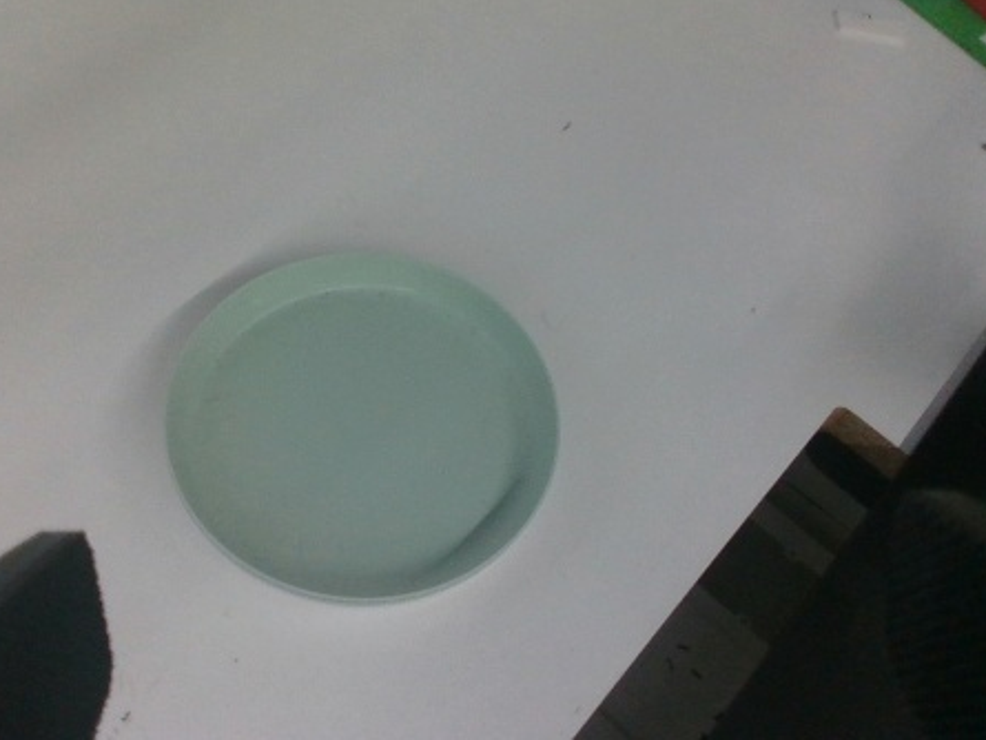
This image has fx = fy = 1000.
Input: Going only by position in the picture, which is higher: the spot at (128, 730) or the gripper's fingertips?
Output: the gripper's fingertips
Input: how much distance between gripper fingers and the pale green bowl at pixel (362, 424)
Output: 38.5 cm
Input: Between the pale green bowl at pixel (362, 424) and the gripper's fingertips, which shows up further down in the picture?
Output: the gripper's fingertips
